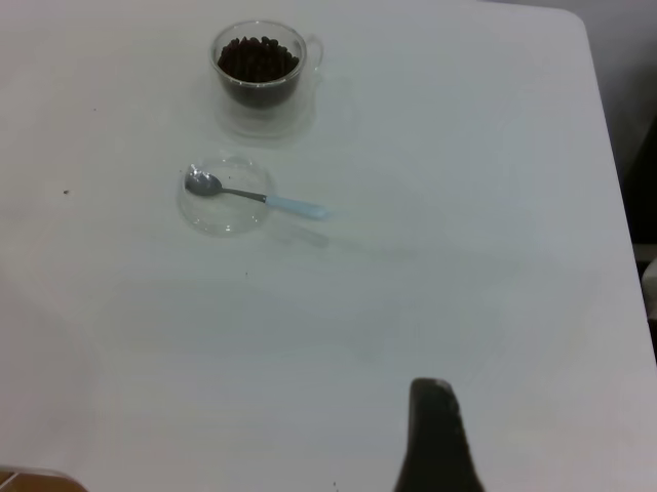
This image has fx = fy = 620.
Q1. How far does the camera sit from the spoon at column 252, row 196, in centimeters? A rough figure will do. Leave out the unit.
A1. 56

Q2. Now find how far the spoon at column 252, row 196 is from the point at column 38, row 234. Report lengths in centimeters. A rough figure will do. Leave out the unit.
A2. 18

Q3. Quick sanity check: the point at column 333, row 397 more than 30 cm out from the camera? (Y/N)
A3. Y

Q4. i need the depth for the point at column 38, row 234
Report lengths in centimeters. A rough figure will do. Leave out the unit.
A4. 53

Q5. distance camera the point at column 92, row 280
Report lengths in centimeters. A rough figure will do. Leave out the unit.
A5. 51

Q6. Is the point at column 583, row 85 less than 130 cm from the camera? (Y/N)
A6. Y

